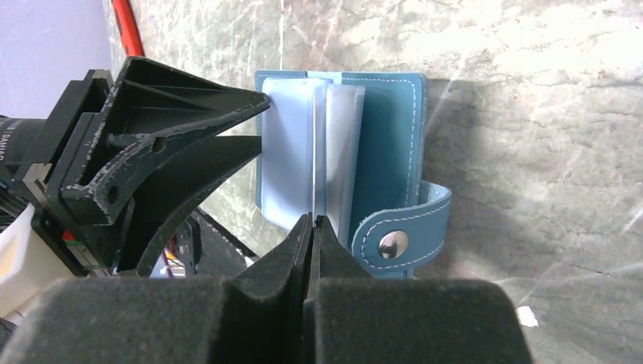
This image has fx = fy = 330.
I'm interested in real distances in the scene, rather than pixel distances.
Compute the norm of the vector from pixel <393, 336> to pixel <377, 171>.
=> 12.3 centimeters
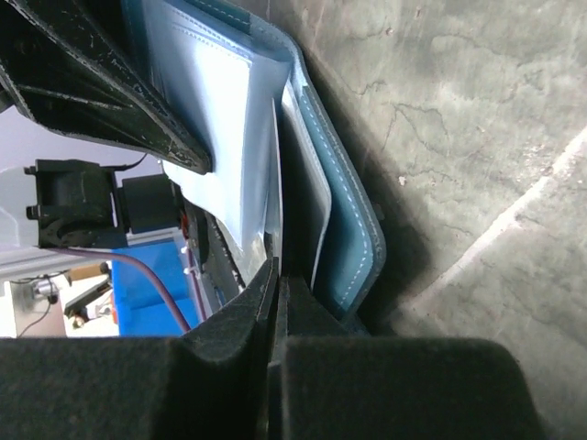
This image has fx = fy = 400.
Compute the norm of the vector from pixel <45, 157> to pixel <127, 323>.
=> 30.7 centimeters
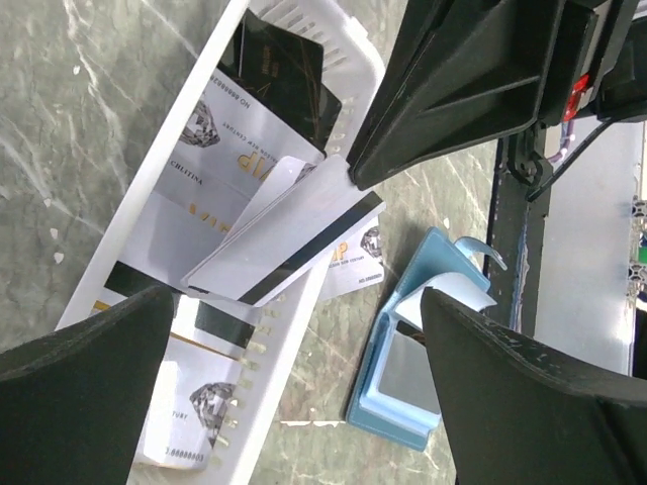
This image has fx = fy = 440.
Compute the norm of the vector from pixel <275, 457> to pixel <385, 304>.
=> 12.9 centimeters
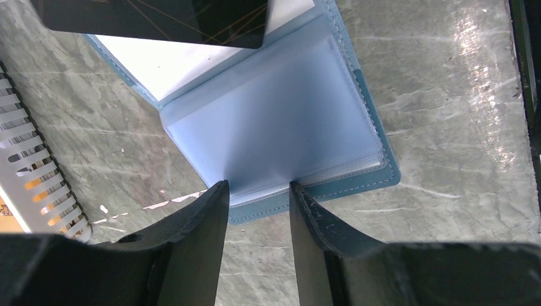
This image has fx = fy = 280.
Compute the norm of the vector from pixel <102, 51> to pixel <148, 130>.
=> 4.8 centimeters
